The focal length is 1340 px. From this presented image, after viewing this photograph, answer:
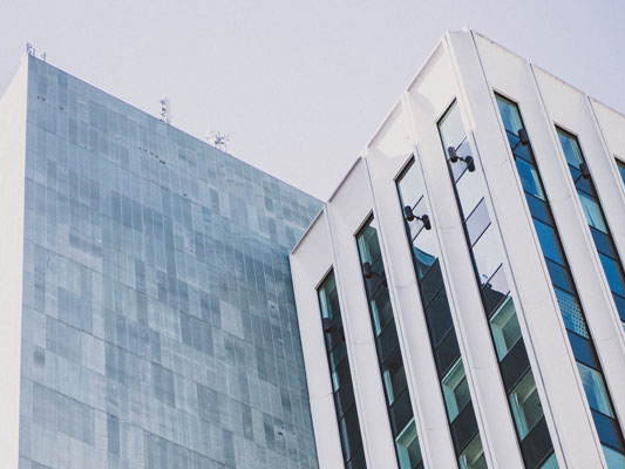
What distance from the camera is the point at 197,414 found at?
43664 millimetres

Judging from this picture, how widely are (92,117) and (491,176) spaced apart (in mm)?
16514

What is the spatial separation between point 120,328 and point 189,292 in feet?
13.9

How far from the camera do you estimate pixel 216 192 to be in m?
52.2

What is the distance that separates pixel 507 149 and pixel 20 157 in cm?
1660

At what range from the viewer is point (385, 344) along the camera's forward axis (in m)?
44.1

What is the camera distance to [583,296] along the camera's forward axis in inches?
1517

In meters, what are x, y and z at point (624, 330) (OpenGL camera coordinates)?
(8.91, -2.73, -38.43)

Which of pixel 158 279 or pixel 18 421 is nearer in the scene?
pixel 18 421

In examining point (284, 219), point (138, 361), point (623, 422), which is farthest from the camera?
point (284, 219)

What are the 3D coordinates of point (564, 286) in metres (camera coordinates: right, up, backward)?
(7.26, -1.50, -38.69)

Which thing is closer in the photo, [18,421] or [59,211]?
[18,421]

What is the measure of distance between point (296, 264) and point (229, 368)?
6.70m

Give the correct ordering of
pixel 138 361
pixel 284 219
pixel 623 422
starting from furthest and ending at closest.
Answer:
pixel 284 219 > pixel 138 361 > pixel 623 422

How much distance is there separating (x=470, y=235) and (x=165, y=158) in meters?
15.0

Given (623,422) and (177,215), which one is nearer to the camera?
(623,422)

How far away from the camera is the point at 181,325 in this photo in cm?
4584

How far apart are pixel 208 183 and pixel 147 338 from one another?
31.9 ft

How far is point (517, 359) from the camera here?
37.2 metres

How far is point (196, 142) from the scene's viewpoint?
53.3 metres

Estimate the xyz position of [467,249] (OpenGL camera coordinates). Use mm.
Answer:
(4700, -445, -40769)

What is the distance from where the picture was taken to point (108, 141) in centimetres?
4938

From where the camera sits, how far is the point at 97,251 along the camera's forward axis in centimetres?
4517
